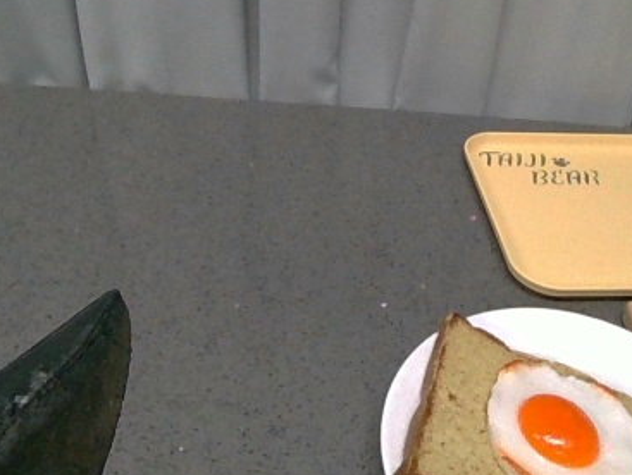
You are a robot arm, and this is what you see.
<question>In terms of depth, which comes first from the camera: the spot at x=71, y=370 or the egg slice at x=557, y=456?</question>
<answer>the spot at x=71, y=370</answer>
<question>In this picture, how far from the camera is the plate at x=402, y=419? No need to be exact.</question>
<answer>around 38 cm</answer>
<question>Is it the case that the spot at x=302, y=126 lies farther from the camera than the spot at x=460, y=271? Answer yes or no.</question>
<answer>yes</answer>
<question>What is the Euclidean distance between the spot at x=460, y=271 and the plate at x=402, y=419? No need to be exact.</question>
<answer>around 17 cm</answer>
